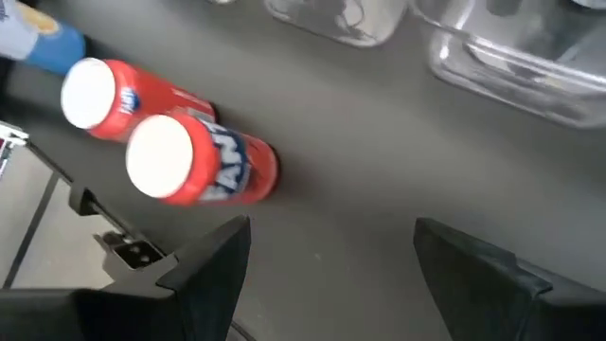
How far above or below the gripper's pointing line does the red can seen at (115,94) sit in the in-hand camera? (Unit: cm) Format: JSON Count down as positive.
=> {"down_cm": -3.0}
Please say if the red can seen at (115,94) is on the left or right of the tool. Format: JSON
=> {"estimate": "left"}
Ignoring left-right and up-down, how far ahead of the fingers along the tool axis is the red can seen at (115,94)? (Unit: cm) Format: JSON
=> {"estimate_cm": 14.1}
